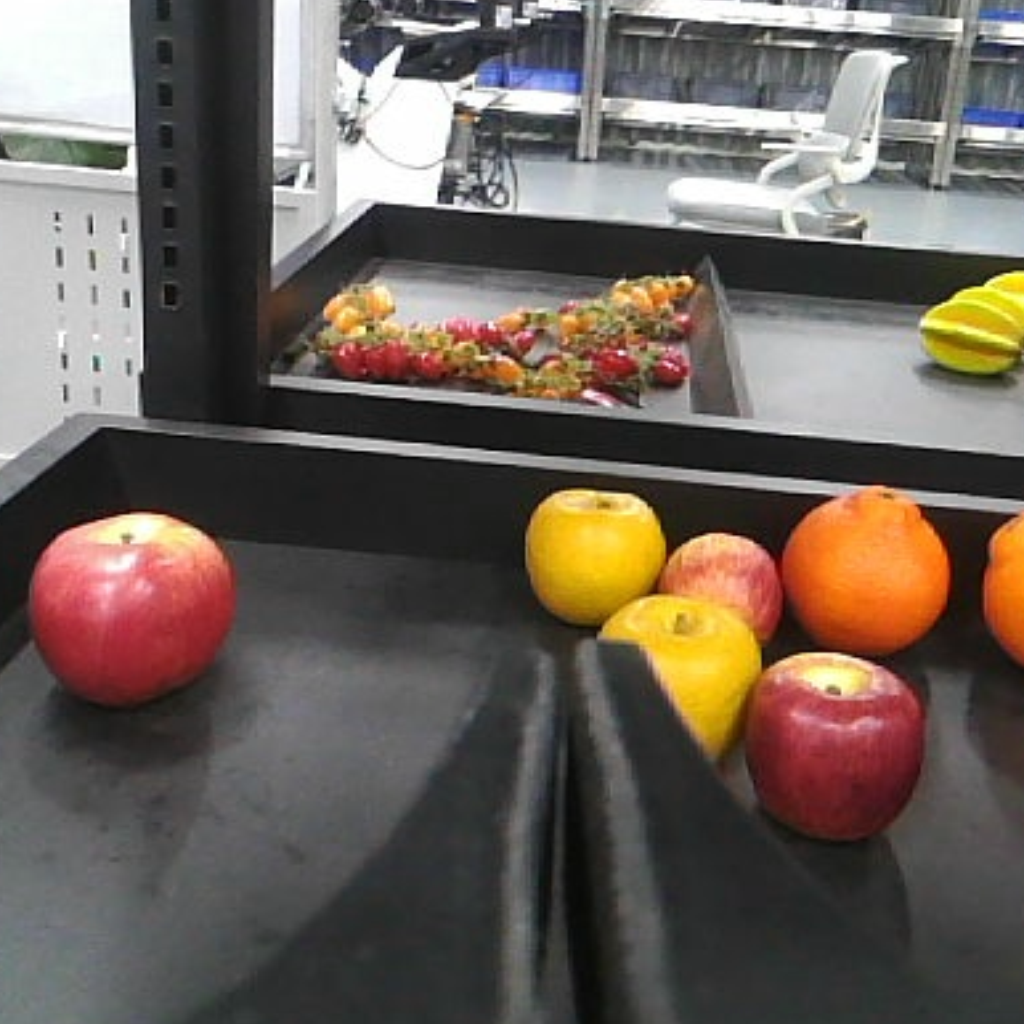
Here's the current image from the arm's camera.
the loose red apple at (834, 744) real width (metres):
0.078
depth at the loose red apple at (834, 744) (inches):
22.3
